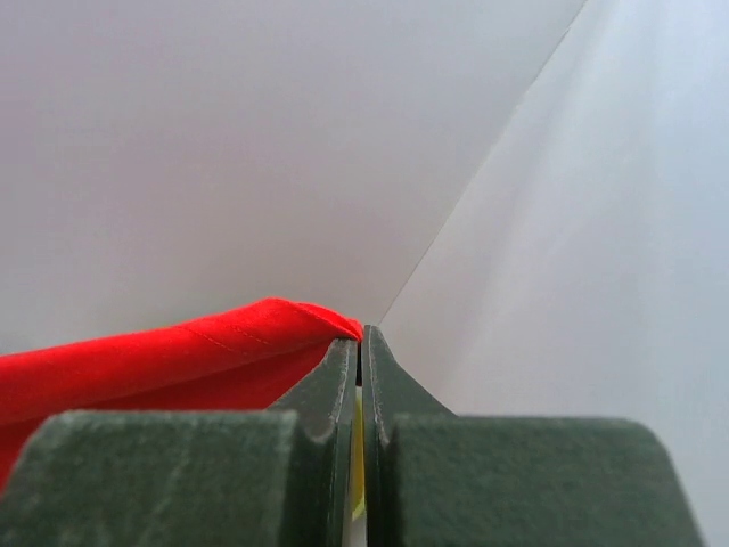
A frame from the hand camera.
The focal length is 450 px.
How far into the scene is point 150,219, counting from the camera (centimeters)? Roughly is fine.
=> 65 centimeters
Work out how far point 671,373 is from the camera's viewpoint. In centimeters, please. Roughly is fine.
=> 30 centimeters
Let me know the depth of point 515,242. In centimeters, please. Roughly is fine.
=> 51 centimeters
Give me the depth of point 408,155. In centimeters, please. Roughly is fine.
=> 64 centimeters
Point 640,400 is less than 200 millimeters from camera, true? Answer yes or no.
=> no
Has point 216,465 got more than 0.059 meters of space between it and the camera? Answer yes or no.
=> no
